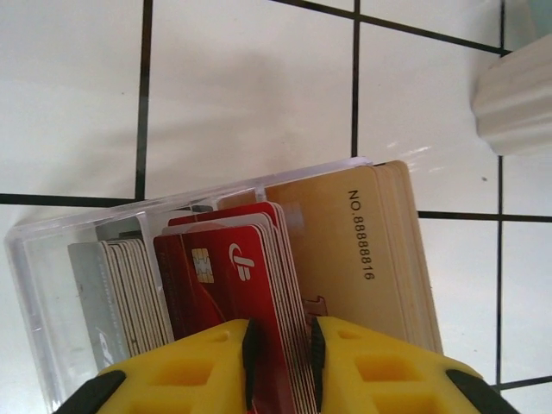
measured depth of the surface at (x=515, y=129): 7.0 inches
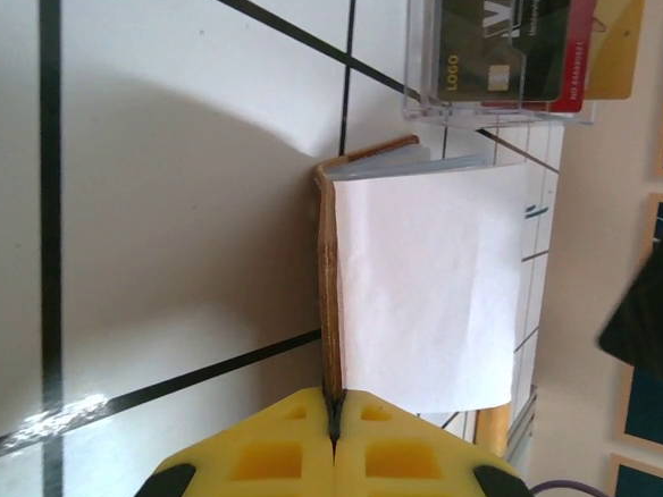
measured depth of the surface at (x=655, y=64): 21.7 inches
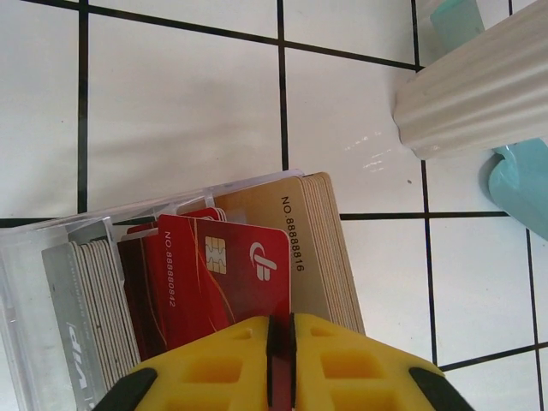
measured depth of the surface at (x=42, y=105): 5.8 inches
